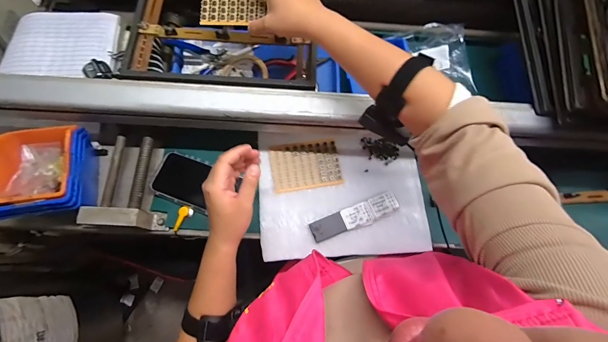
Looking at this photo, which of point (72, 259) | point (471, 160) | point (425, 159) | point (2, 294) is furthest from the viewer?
point (72, 259)

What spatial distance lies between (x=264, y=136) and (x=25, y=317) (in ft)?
2.154

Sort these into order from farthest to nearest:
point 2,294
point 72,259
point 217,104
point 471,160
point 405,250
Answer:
point 72,259 > point 2,294 > point 405,250 > point 217,104 > point 471,160

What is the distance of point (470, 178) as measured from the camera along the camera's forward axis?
278 millimetres

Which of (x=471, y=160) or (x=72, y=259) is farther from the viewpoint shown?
(x=72, y=259)

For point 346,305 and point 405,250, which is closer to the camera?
point 346,305

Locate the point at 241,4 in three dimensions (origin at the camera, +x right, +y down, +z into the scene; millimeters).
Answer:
(-91, -244, 435)

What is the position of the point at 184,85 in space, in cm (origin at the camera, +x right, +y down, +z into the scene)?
(-18.0, -12.9, 44.8)

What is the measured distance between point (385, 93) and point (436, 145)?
0.288 ft

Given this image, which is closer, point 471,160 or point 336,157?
point 471,160

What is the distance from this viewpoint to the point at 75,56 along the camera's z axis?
0.584 m

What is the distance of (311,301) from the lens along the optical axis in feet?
0.900

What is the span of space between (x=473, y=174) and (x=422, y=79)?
12.6 centimetres

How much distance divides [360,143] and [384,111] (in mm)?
178

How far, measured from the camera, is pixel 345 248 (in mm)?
491

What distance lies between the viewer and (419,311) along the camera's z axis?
26.3cm

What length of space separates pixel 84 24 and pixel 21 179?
0.344 meters

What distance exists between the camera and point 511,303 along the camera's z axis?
0.693ft

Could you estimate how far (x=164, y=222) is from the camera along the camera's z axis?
49.1 centimetres

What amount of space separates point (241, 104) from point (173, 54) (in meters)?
0.236

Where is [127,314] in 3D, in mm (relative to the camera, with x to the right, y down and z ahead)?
(-624, 508, 1047)

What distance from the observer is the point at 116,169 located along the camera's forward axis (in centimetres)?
49.4

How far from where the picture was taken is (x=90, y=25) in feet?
1.988
